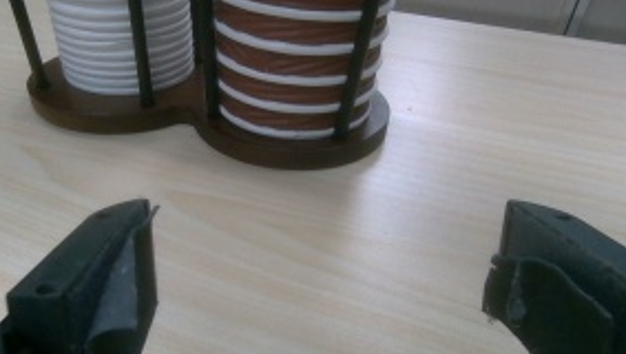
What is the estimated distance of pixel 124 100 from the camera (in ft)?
0.830

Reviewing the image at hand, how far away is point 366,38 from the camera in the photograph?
0.682ft

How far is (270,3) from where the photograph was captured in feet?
0.644

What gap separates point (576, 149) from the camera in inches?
10.58

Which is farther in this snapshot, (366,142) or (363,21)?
(366,142)

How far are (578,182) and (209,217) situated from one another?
177 millimetres

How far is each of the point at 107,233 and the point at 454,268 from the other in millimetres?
140

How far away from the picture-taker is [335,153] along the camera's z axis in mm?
231

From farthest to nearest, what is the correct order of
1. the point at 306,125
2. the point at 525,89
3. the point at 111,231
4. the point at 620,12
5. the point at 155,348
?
the point at 620,12
the point at 525,89
the point at 306,125
the point at 155,348
the point at 111,231

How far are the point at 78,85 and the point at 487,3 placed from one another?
145.2cm

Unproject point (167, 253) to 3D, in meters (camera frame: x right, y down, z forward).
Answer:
(-0.055, 0.029, 0.179)

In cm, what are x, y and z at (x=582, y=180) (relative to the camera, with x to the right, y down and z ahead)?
(13.1, 0.2, 24.2)

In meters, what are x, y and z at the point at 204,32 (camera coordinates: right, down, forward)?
(-0.050, -0.066, 0.220)

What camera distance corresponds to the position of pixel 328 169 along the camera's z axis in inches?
9.25

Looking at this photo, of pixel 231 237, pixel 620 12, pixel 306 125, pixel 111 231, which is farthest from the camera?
pixel 620 12

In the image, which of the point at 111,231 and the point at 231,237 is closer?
the point at 111,231

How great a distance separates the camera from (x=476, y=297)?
0.173m

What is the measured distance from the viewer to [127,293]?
0.251 ft

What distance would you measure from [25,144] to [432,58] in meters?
0.282

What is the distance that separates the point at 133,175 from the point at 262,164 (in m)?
0.060

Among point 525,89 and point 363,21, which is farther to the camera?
point 525,89

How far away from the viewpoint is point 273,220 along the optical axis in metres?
0.200

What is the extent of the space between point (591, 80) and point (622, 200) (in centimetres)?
15.5
